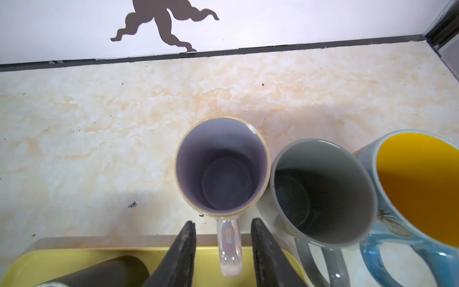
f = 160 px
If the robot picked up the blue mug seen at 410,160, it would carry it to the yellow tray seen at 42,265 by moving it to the left in the frame.
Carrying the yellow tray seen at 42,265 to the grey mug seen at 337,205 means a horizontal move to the right in the frame.
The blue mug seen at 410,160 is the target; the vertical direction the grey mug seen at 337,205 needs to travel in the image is up.
